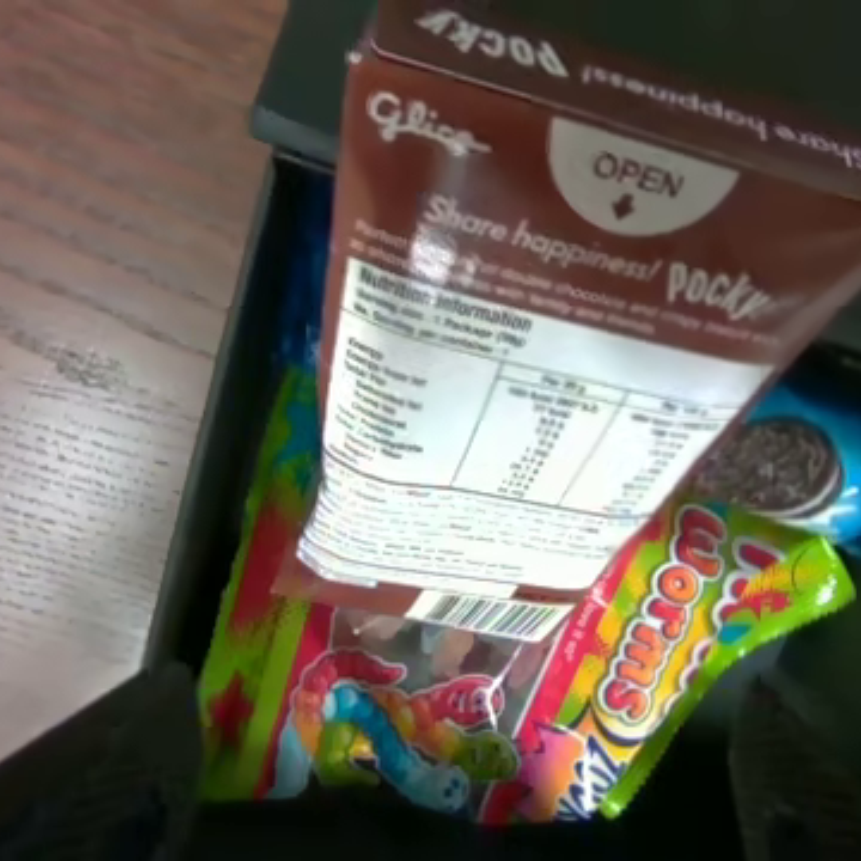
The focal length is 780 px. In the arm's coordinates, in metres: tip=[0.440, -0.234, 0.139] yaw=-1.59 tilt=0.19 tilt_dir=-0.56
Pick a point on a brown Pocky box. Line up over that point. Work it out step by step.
Brown Pocky box: pixel (601, 312)
Going straight down, the gripper lands at: (426, 518)
Offset right in the image ~ 0.023 m
Offset up in the image ~ 0.043 m
Image right, in the arm's axes = (cos(yaw), sin(yaw)) = (cos(-1.59), sin(-1.59)) = (-0.019, -1.000)
Image up, in the arm's axes = (-sin(yaw), cos(yaw)) = (1.000, -0.019)
Move = offset right * image right + offset up * image up = 0.023 * (-0.019, -1.000) + 0.043 * (1.000, -0.019) = (0.043, -0.024) m
Goal = tip + move = (0.440, -0.234) + (0.043, -0.024) = (0.483, -0.258) m
Distance to move = sqrt(0.043**2 + (-0.024)**2) = 0.049 m
Lined up before moving (within 0.02 m)? 0.049 >= 0.02, so no
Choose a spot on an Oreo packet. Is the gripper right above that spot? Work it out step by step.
Oreo packet: pixel (814, 467)
Going straight down, the gripper lands at: (426, 518)
Offset right in the image ~ 0.100 m
Offset up in the image ~ -0.006 m (measured parallel to the ground, though from here the point appears above the landing spot)
Image right, in the arm's axes = (cos(yaw), sin(yaw)) = (cos(-1.59), sin(-1.59)) = (-0.019, -1.000)
Image up, in the arm's axes = (-sin(yaw), cos(yaw)) = (1.000, -0.019)
Move = offset right * image right + offset up * image up = 0.100 * (-0.019, -1.000) + (-0.006) * (1.000, -0.019) = (-0.008, -0.100) m
Goal = tip + move = (0.440, -0.234) + (-0.008, -0.100) = (0.432, -0.334) m
Distance to move = sqrt((-0.008)**2 + (-0.100)**2) = 0.100 m
Lined up (within 0.02 m)? 0.100 >= 0.02, so no
